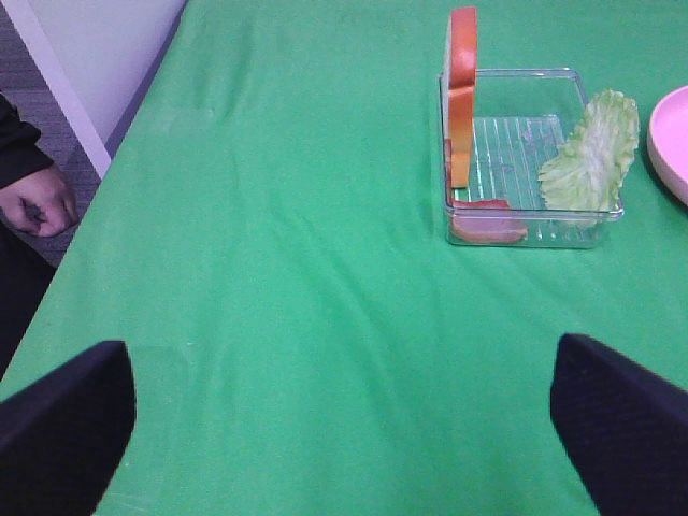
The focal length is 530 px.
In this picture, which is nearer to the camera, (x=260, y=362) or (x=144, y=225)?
(x=260, y=362)

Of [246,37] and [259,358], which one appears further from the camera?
[246,37]

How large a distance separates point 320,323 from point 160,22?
0.50 meters

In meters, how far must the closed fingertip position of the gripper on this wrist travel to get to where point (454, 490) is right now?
0.25

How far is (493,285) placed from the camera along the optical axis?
0.42 metres

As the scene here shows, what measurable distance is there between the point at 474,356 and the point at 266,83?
398mm

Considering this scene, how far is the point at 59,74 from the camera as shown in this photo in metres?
0.54

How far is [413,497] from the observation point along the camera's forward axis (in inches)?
12.90

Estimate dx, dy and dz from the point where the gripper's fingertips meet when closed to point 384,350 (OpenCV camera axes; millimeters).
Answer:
(31, 54, 270)

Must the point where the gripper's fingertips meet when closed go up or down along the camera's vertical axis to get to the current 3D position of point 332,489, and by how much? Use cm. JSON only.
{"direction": "down", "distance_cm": 12.7}

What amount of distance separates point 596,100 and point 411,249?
204 millimetres

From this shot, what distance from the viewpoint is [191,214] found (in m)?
0.49

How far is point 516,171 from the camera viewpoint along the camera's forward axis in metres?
0.50

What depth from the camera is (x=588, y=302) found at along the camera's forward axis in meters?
0.41

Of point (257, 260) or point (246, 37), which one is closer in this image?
point (257, 260)

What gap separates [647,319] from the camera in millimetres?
396

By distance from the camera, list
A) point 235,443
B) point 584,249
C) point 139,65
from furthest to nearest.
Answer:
point 139,65 → point 584,249 → point 235,443

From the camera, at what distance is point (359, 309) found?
414mm

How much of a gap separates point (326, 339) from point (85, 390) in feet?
1.00

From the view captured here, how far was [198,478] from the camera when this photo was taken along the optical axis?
0.34m

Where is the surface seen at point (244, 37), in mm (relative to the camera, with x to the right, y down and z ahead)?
(-125, -254, 686)

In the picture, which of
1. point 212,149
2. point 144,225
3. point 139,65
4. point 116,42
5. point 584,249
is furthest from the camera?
point 139,65

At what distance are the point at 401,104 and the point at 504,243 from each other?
0.21 metres

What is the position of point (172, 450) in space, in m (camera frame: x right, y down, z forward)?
(-0.112, 0.144, 0.355)

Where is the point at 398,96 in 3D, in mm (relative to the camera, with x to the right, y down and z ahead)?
(63, -153, 590)

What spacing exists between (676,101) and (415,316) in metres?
0.35

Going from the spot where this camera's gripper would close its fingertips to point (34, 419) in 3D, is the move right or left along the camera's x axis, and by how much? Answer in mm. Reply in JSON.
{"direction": "left", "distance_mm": 48}
